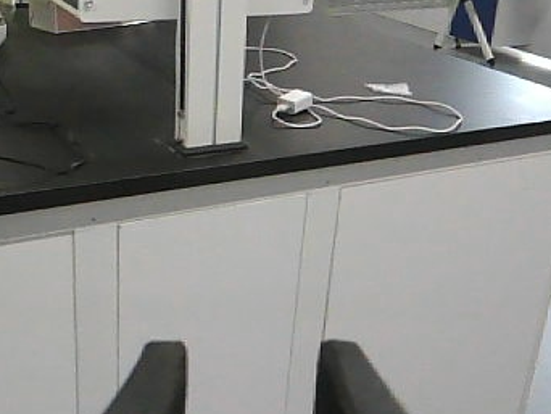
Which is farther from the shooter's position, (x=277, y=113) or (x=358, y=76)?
(x=358, y=76)

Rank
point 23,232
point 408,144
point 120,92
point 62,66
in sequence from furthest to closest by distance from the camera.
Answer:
1. point 62,66
2. point 120,92
3. point 408,144
4. point 23,232

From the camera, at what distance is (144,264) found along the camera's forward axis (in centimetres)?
104.3

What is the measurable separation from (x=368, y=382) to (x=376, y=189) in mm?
1109

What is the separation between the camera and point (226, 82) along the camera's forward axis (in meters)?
1.035

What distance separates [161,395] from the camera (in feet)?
0.321

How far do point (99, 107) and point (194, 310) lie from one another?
0.351m

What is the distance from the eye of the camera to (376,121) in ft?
4.107

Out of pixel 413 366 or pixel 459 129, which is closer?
pixel 459 129

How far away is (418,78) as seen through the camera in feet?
4.940

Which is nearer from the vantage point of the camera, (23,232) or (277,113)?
(23,232)

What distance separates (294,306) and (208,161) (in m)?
0.296

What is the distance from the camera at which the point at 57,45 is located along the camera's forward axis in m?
1.561

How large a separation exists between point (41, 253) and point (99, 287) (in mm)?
96

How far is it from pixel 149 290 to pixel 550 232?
2.533 feet

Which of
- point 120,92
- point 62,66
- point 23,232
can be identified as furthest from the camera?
point 62,66

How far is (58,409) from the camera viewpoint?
1.064 m

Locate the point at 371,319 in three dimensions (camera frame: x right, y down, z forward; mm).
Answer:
(155, 184, 1308)

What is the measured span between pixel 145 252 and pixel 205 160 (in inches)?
5.63

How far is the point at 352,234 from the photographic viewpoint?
3.981 feet

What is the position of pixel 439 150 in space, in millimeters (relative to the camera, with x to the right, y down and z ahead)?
(249, -86, 1233)

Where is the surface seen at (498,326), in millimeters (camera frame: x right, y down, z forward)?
(408, 219, 1488)

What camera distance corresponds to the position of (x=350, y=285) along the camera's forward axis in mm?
1254
